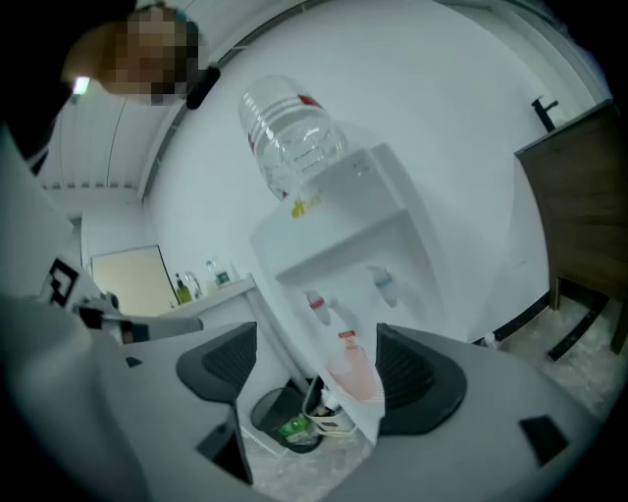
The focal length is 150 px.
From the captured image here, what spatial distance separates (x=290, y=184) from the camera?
0.31 meters

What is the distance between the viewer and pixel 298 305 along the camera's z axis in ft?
0.90

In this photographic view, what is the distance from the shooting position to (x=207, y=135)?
32.53 inches

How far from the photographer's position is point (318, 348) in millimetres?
272

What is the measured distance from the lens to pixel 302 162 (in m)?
0.29

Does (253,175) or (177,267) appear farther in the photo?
(177,267)

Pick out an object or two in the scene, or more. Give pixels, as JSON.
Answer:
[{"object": "red tap", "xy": [314, 299]}]

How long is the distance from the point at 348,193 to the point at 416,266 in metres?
0.15

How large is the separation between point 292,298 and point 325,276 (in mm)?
78

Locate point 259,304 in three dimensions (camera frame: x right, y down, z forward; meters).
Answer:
(-0.293, 0.291, 0.731)

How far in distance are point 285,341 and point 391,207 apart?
31.09 inches

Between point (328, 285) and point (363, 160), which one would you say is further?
point (328, 285)

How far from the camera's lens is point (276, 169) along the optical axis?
1.022 ft

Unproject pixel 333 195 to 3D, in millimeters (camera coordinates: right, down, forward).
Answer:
(26, -77, 203)

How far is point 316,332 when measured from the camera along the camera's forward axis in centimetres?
27.5

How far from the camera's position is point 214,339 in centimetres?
5.3

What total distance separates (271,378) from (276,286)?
654 mm

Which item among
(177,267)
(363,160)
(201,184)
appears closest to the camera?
(363,160)
